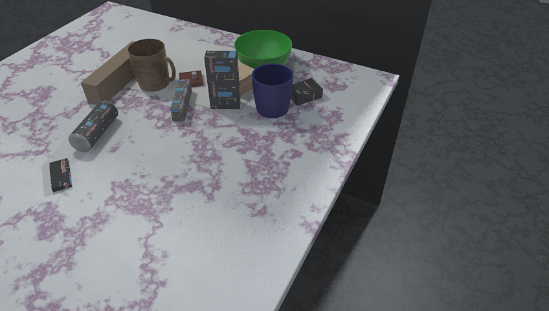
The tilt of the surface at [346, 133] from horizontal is 0°.
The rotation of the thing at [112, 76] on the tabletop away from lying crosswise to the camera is 69°.
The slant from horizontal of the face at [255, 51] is 48°.
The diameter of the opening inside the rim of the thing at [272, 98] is 9.0 cm.
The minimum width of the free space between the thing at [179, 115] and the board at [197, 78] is 1.2 cm.
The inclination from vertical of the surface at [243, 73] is 90°.
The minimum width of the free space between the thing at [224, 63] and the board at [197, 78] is 7.6 cm.
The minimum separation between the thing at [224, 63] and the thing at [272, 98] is 3.3 cm.
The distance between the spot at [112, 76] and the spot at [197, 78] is 21.7 cm.
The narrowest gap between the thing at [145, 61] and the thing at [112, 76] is 2.2 cm.
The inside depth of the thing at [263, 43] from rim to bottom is 6.6 cm.
